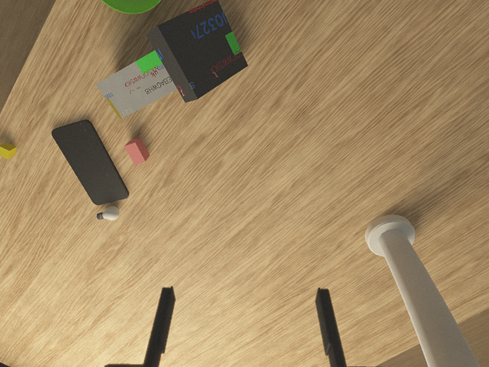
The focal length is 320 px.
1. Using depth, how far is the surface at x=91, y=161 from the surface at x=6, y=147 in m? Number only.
0.15
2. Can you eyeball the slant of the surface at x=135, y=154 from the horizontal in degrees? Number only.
1
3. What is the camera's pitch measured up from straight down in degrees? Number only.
29
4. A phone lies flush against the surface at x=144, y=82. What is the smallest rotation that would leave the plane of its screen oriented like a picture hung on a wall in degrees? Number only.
90
